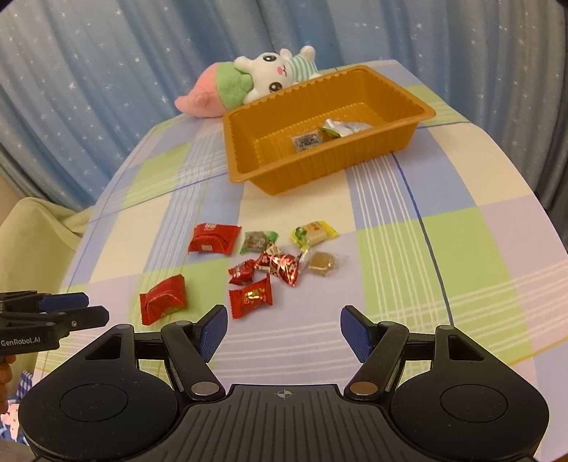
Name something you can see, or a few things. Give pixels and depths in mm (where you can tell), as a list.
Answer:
- blue curtain (122, 67): 669 mm
- tray (248, 146)

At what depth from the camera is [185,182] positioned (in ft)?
1.540

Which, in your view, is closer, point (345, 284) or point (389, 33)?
point (345, 284)

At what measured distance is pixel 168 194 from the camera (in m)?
0.464

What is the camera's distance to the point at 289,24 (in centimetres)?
61.4

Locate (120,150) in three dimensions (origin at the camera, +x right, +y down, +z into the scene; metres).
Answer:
(-0.667, -0.338, 0.931)

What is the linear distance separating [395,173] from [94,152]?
1.187m

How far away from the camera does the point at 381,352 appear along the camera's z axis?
0.233 feet

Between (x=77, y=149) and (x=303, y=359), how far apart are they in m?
1.273

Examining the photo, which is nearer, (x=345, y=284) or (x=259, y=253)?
(x=345, y=284)

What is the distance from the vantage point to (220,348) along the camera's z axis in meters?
0.244

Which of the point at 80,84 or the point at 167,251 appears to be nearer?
the point at 167,251

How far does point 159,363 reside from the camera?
0.231 m

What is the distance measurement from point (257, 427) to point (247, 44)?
80.5 centimetres

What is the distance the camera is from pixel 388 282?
0.237m

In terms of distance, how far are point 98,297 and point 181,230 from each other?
7.25 inches

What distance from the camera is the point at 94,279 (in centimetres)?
38.6

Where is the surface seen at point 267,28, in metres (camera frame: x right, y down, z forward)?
(-0.045, -0.580, 0.615)
